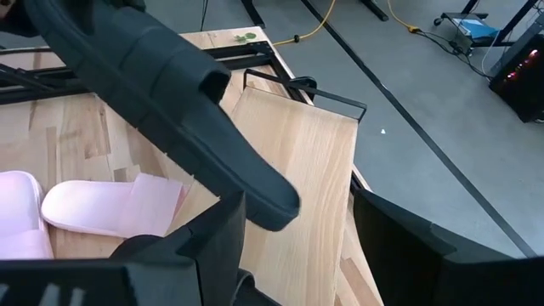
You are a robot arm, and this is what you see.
the slanted pink slide seen at (120, 209) horizontal side vs hand - Left.
forward distance from the jaw tips along the tool axis to the slanted pink slide seen at (120, 209) - 273 mm.
the textured pink strap seen at (150, 207) lateral position vs fingertips - Left: 203 mm.
tool-frame up/down offset to the textured pink strap seen at (150, 207) - Down: 165 mm.
Hand cam up/down from the gripper's centerline for the slanted pink slide seen at (120, 209) - Down.
